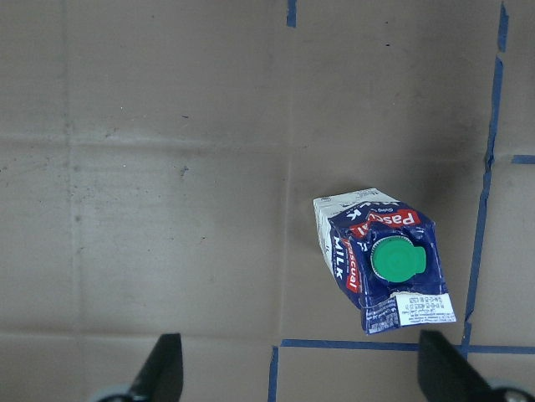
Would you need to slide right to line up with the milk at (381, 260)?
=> Yes
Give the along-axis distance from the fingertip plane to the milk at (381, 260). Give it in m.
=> 0.114 m
